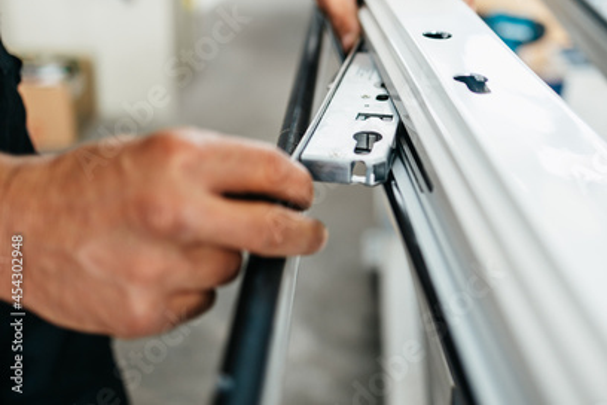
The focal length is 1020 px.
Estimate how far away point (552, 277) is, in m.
0.435
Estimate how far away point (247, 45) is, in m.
2.823
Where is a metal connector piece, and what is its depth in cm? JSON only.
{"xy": [353, 128], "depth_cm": 57.9}
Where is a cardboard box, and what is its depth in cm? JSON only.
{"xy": [57, 100], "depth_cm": 192.7}
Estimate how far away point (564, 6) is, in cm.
92.7
